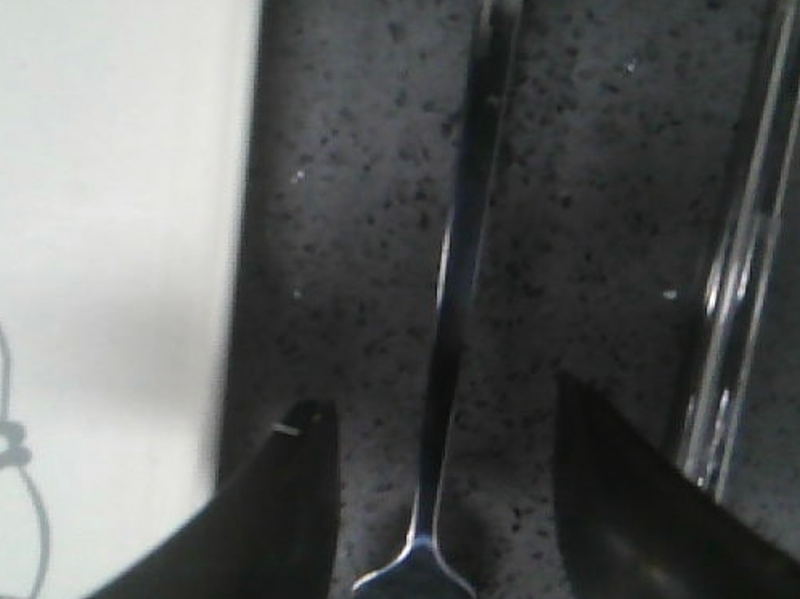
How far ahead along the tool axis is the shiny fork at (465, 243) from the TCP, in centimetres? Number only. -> 3.8
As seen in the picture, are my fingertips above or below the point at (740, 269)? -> Below.
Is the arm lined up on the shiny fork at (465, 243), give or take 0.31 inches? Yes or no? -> No.
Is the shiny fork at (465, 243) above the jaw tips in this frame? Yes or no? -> Yes.
